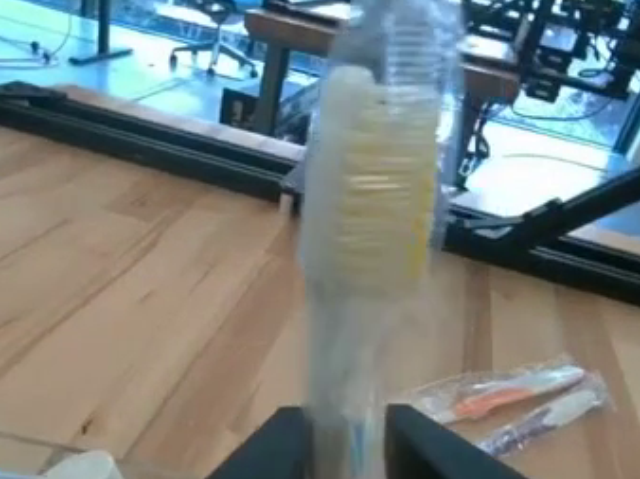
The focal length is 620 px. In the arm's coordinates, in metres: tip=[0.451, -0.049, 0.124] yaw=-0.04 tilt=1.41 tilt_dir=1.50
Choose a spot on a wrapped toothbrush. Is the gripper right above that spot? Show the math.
Wrapped toothbrush: pixel (375, 184)
Where the gripper would land: (350, 429)
Offset right in the image ~ -0.007 m (as if seen from straight overhead; perspective puts the point's pixel right of the landing spot)
Offset up in the image ~ 0.002 m
Image right, in the arm's axes = (cos(yaw), sin(yaw)) = (cos(-0.04), sin(-0.04)) = (0.999, -0.040)
Image up, in the arm's axes = (-sin(yaw), cos(yaw)) = (0.040, 0.999)
Move = offset right * image right + offset up * image up = -0.007 * (0.999, -0.040) + 0.002 * (0.040, 0.999) = (-0.007, 0.002) m
Target = tip + move = (0.451, -0.049) + (-0.007, 0.002) = (0.444, -0.047) m
Length of the move = sqrt((-0.007)**2 + 0.002**2) = 0.007 m
Lined up (within 0.02 m)? 0.007 < 0.02, so yes
